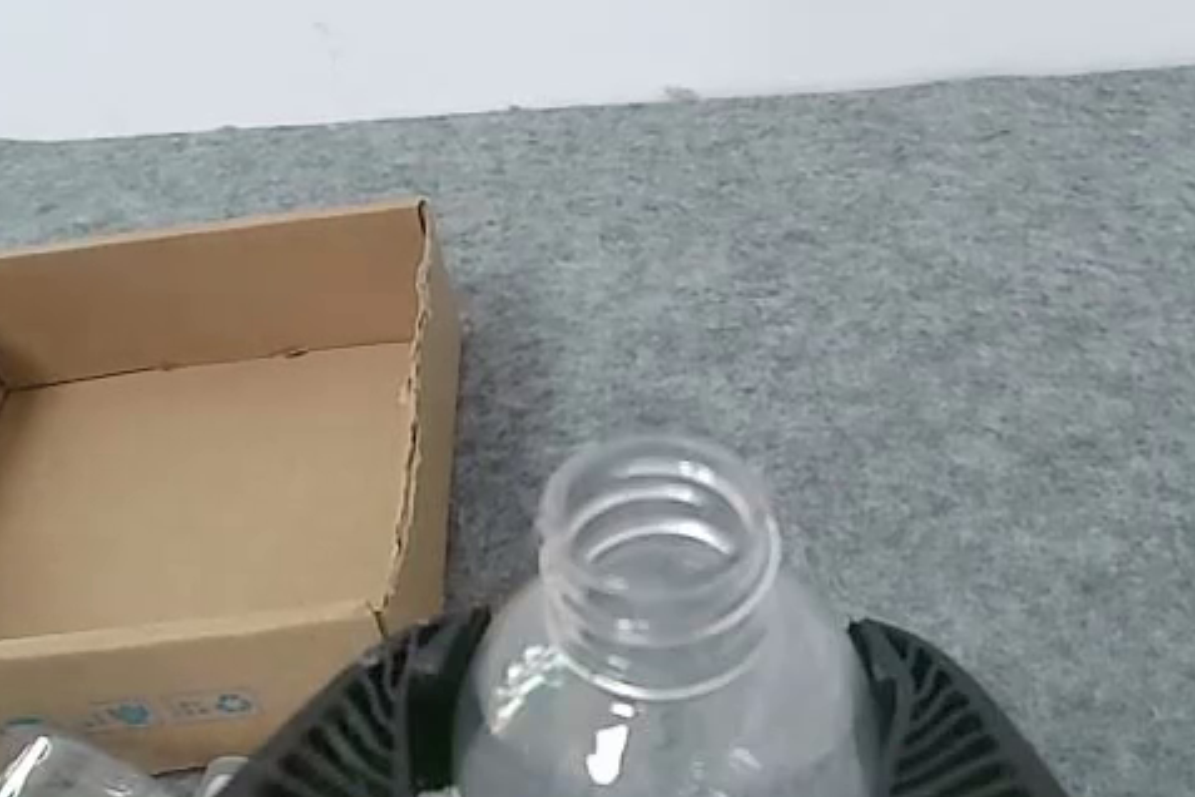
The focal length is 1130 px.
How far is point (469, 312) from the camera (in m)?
0.39
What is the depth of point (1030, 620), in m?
0.29
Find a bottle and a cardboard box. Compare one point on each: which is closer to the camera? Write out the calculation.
Bottle: at (662, 725), depth: about 10.6 cm
Cardboard box: at (151, 457), depth: about 35.4 cm
Compare the depths: 10.6 < 35.4
Closer to the camera: bottle
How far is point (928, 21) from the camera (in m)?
0.46
